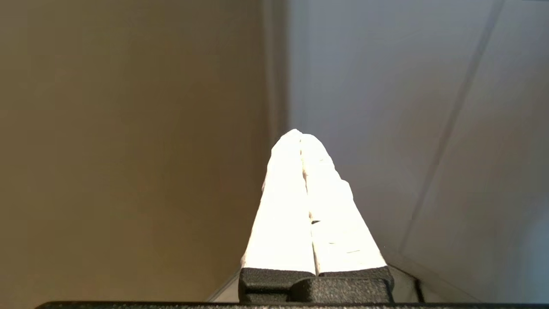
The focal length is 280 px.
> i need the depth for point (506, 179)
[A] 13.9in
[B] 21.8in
B
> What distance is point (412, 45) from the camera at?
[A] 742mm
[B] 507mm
B
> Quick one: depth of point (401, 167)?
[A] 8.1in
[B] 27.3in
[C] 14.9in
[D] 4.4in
B
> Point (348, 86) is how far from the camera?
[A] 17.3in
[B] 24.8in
B
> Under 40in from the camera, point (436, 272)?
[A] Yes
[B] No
A
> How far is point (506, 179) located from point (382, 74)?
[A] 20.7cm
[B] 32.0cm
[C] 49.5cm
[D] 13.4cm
B
